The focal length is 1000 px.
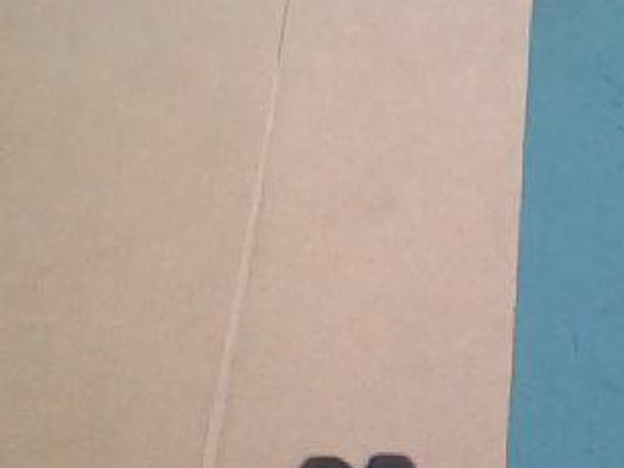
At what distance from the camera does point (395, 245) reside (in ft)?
1.227

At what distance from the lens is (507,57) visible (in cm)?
41.2

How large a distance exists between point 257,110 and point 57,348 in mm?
121

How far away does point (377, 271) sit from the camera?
36.9 cm

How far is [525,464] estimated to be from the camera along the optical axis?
33.7 centimetres

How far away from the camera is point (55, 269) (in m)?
0.369

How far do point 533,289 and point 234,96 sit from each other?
0.140 m

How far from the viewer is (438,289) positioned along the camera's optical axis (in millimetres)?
366

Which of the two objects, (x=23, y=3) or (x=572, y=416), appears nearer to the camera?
(x=572, y=416)

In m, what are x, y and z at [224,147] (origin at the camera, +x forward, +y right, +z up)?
(0.393, -0.034, 0.034)

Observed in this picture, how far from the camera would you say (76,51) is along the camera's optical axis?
16.23 inches

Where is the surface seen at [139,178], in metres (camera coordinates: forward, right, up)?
(0.387, -0.066, 0.021)

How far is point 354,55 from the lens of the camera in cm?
41.3

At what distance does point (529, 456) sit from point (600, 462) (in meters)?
0.024

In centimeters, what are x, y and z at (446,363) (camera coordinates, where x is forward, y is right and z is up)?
(35.3, 4.8, -4.6)

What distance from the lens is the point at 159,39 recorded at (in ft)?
1.363

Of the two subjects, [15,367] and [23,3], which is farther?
[23,3]

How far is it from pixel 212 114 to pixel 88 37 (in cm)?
6.3

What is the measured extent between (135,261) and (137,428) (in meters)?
0.063

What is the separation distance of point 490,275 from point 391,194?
49mm
